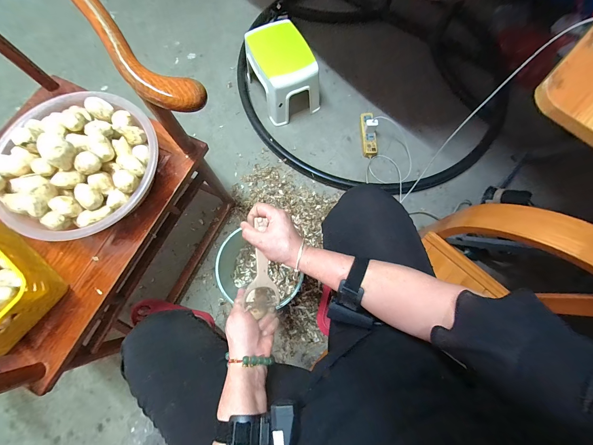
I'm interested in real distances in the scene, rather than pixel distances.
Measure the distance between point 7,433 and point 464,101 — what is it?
2.026 metres

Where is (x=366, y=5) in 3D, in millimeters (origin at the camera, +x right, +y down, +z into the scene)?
(327, -1014, 1163)

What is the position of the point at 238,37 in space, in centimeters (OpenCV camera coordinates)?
(-27.3, -86.8, 117.2)

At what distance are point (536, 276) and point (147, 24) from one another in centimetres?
185.8

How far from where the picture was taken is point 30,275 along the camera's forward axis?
1.396ft

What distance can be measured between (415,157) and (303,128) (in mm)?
481

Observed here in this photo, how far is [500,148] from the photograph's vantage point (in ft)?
3.379

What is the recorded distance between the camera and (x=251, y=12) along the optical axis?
121.0 centimetres

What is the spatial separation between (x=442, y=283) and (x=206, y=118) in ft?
3.536

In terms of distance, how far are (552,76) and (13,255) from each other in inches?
33.07

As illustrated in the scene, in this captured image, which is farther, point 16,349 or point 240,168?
point 240,168

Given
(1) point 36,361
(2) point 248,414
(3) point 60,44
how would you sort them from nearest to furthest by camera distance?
(2) point 248,414 < (1) point 36,361 < (3) point 60,44

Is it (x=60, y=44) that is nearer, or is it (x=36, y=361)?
(x=36, y=361)

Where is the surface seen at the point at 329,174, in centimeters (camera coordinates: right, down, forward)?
(12.8, -18.6, 97.0)

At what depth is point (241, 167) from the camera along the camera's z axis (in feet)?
3.286

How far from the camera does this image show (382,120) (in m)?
1.026

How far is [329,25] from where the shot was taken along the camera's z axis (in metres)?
1.223

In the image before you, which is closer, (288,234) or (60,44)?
(288,234)

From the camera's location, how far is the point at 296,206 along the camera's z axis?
96.3cm

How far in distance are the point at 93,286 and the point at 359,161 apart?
0.927 meters

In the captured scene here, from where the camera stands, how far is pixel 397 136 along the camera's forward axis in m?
1.031

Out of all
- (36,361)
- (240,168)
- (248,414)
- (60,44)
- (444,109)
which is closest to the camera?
(248,414)

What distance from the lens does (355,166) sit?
1.014 meters
